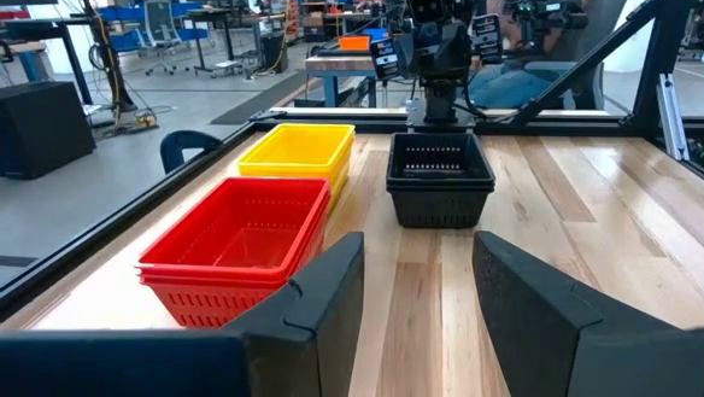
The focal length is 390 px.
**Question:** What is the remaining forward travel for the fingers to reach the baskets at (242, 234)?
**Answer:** about 26.8 centimeters

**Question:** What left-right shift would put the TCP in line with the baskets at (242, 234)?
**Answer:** left by 16.4 centimeters

